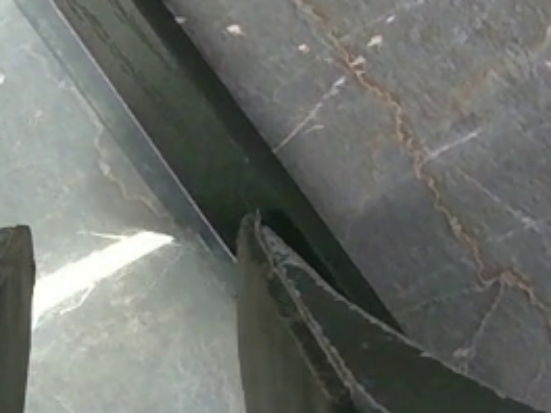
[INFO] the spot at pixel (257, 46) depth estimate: 16.2 cm.
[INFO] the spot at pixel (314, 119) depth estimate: 16.4 cm.
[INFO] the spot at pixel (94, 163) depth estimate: 17.2 cm.
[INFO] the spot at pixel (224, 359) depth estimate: 17.9 cm.
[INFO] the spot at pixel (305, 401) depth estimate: 8.5 cm.
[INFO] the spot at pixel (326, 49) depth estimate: 16.0 cm.
